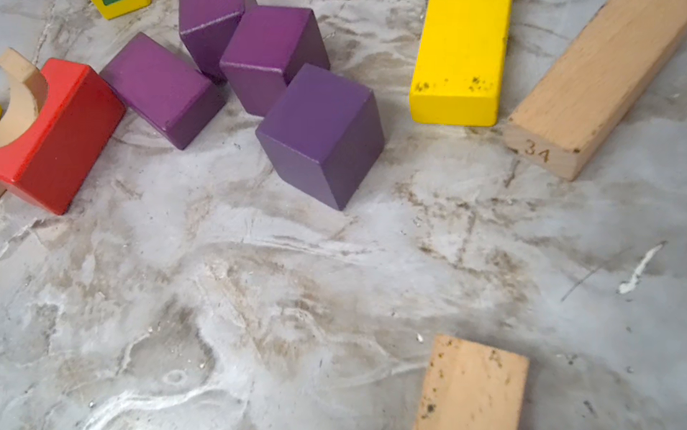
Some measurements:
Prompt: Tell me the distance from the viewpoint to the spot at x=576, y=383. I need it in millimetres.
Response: The spot at x=576, y=383 sits about 136 mm away.

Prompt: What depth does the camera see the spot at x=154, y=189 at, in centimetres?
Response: It's about 20.2 cm away.

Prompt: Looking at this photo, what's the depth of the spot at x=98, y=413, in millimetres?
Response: The spot at x=98, y=413 sits about 162 mm away.

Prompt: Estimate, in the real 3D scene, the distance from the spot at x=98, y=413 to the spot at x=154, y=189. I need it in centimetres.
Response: Around 8.6 cm, point to point.

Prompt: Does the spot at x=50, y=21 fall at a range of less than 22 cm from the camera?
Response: Nope.

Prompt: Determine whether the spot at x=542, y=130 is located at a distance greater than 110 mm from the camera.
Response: Yep.

